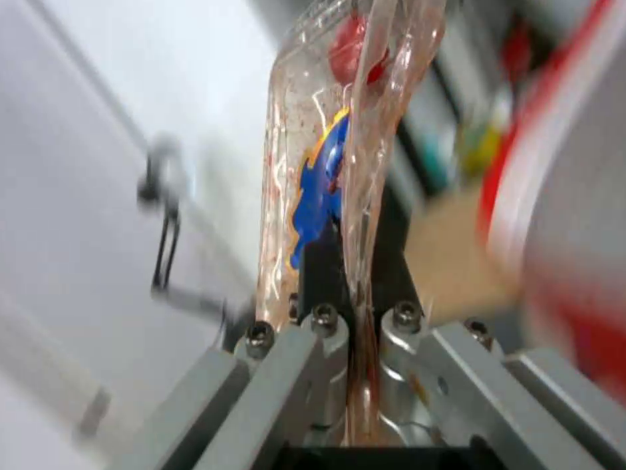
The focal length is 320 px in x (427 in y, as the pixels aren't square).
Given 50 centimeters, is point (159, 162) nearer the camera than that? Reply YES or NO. NO
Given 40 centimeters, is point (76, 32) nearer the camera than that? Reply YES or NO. NO
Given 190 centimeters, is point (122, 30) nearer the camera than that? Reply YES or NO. YES
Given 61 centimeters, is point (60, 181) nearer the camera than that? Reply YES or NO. NO
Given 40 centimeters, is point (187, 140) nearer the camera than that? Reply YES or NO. NO
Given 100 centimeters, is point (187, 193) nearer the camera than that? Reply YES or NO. YES
